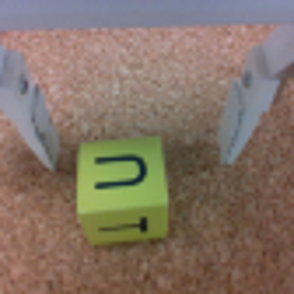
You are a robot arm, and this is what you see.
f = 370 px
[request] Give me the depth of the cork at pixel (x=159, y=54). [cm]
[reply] Approx. 24.2 cm
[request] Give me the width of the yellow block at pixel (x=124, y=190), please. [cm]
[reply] Approx. 3.4 cm
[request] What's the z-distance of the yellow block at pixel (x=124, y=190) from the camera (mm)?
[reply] Approx. 145 mm
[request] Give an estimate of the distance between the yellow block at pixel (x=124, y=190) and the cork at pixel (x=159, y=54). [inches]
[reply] Approx. 5.0 in
